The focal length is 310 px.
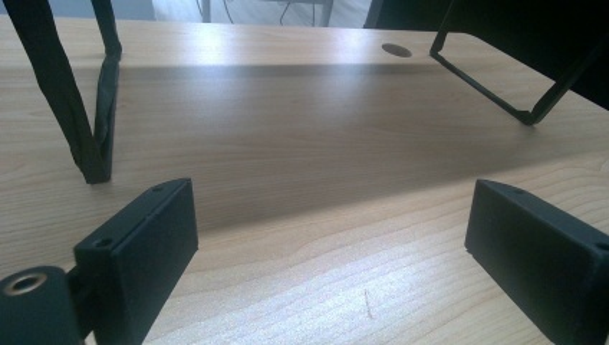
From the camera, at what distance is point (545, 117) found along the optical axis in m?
0.320

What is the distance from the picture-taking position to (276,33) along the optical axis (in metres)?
0.403

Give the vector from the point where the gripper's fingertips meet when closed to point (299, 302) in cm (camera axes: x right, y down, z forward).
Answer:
(-1.2, 5.5, 3.8)

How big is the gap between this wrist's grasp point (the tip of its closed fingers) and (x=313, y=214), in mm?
82

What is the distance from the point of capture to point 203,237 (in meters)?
0.170

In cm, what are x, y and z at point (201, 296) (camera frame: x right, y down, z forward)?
(-4.8, 5.8, 14.6)

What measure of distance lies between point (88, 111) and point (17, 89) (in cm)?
5.6

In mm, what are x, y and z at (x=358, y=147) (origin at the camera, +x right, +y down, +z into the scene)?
(43, -21, 251)

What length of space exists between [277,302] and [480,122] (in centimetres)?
27.5

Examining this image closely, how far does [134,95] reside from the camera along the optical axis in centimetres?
25.7

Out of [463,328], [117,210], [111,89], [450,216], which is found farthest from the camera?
[111,89]

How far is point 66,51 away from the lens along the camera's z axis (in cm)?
29.1

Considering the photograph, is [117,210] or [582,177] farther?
[582,177]

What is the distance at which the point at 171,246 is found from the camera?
3.18 inches

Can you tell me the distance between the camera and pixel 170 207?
0.080 m

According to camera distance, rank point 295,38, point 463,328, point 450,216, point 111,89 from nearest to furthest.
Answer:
point 463,328 → point 450,216 → point 111,89 → point 295,38

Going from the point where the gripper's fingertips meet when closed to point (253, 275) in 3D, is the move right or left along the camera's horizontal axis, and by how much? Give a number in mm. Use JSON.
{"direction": "left", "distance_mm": 35}

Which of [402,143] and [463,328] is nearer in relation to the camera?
[463,328]

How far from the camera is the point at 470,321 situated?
0.157m

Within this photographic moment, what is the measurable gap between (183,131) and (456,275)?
20.5 centimetres

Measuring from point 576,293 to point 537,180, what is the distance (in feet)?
0.779

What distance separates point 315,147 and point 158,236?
0.178m

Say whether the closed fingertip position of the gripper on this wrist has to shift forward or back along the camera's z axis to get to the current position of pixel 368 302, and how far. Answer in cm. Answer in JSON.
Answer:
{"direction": "forward", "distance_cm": 4.3}

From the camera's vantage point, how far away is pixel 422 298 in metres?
0.162

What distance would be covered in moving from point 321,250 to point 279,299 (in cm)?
3.7

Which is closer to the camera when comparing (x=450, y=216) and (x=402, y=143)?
(x=450, y=216)

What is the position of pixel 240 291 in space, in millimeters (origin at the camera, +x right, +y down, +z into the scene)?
(-31, 57, 151)
